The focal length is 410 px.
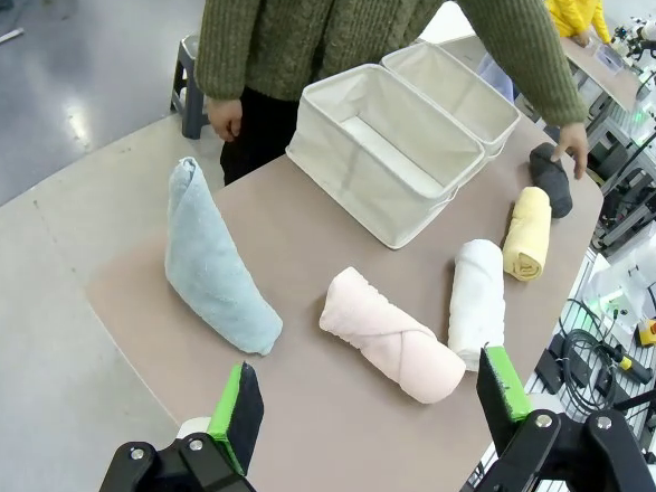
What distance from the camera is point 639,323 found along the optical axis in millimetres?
967

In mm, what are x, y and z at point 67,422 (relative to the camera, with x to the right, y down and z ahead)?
(-839, 566, 1034)

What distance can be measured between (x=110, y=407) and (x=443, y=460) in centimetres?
107.0

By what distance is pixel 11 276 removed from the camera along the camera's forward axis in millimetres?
1172

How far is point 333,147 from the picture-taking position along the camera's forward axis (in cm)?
63.0

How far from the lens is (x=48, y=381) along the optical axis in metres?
1.067

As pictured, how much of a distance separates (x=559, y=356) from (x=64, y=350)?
4.851 ft

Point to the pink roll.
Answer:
[389,334]

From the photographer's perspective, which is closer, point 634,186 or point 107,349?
point 107,349

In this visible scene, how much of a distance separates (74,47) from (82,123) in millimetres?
725

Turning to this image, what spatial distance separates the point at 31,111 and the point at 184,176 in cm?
187.7

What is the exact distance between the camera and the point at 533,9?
21.65 inches

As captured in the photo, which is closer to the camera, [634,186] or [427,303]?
[427,303]

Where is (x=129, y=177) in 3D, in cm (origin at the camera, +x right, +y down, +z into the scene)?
(-86.1, -30.2, 160.0)

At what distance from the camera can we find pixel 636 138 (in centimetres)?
161.1

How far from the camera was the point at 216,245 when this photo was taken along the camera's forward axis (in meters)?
0.452

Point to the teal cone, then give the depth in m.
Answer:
(210, 262), 0.457 m

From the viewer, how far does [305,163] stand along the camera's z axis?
0.694 metres

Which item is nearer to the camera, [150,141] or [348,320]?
[348,320]
